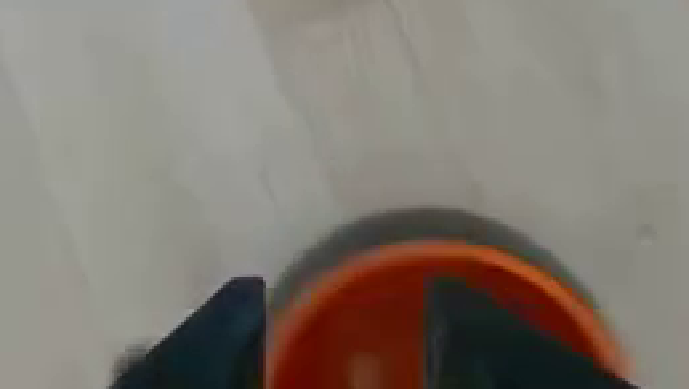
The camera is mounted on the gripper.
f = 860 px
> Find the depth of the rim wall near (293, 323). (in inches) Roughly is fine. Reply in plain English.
From where the picture was taken, the rim wall near (293, 323) is about 12 in away.
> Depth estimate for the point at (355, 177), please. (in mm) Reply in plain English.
In this image, the depth of the point at (355, 177) is roughly 309 mm.
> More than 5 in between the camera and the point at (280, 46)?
Yes.
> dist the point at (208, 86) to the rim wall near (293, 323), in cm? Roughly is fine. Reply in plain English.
The direct distance between the point at (208, 86) and the rim wall near (293, 323) works out to 9 cm.
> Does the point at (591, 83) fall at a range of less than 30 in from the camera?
Yes.
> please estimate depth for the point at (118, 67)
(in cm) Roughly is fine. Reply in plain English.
Looking through the camera, the point at (118, 67) is about 32 cm away.
